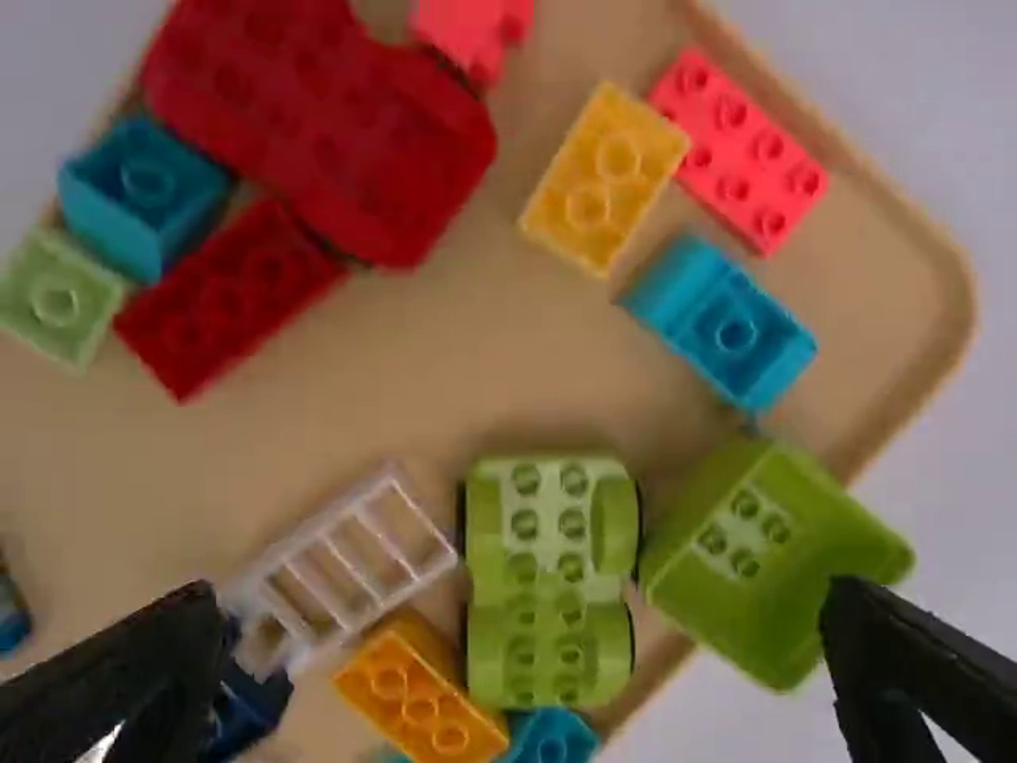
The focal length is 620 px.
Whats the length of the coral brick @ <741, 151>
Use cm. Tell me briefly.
close to 6.5 centimetres

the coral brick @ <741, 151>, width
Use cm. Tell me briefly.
About 3.4 centimetres across.

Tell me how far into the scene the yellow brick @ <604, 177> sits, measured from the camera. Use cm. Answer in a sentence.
I'd say 18.6 centimetres.

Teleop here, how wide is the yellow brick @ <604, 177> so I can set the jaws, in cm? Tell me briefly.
About 3.2 centimetres, judging by the image.

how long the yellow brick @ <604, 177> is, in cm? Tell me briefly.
Somewhere around 5.1 centimetres.

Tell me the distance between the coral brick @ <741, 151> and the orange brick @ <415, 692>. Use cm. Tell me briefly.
Roughly 21.4 centimetres.

